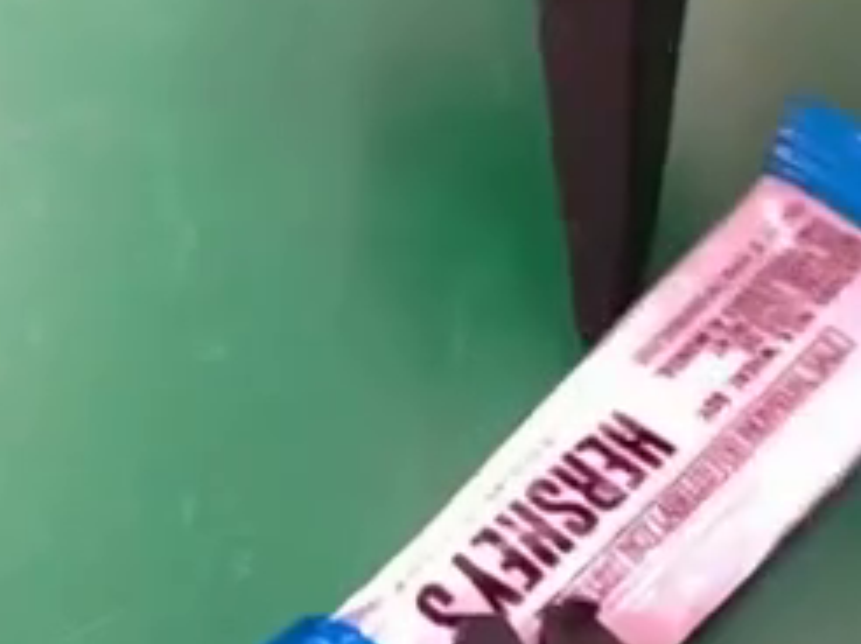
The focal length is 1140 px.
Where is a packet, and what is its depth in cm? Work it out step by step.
Position in the image: (859, 271)
Endpoints: (557, 387), (748, 573)
Size in the image = sqrt((748 - 557)^2 + (573 - 387)^2) = 267 px
True size: about 2.9 cm
Distance = focal length * true size / size in the image = 1140 * 2.9 / 267 = 12.4 cm
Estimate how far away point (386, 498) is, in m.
0.132
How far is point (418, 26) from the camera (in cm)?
17.3
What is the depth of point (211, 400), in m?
0.143
